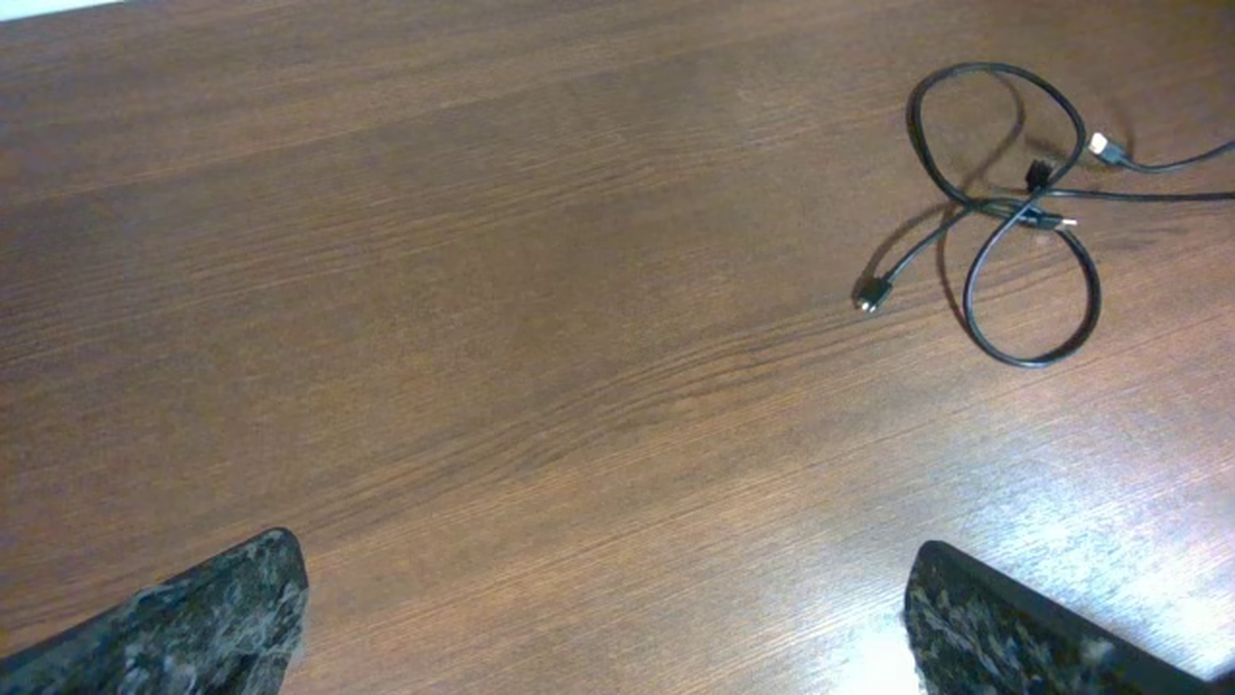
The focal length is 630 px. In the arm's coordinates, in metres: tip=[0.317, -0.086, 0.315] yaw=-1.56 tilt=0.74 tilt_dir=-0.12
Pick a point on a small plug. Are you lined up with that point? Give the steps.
Small plug: pixel (877, 288)
Spot straight below the gripper: (557, 535)
Error right in the image ≈ 0.239 m
Error up in the image ≈ 0.182 m
Image right, in the arm's axes = (cos(yaw), sin(yaw)) = (cos(-1.56), sin(-1.56)) = (0.011, -1.000)
Image up, in the arm's axes = (-sin(yaw), cos(yaw)) = (1.000, 0.011)
Move = error right × image right + error up × image up = 0.239 × (0.011, -1.000) + 0.182 × (1.000, 0.011) = (0.185, -0.237) m
Target = tip + move = (0.317, -0.086) + (0.185, -0.237) = (0.502, -0.323) m
Distance to move = √(0.185² + (-0.237)²) = 0.301 m
Lined up (within 0.02 m)? 0.301 ≥ 0.02, so no
